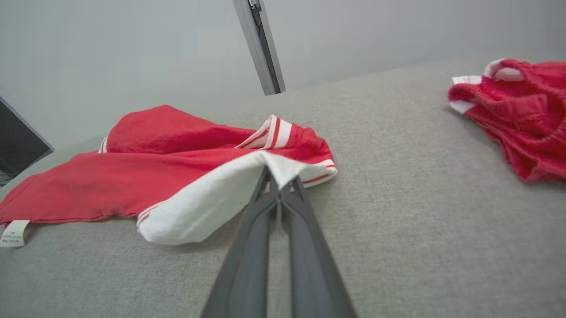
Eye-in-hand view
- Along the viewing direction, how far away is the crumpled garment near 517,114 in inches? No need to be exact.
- 6 inches.
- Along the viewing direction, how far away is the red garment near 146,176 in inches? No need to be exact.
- 8 inches.
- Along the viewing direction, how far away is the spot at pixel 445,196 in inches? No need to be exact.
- 6 inches.
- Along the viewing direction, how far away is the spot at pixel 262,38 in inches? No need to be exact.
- 24 inches.
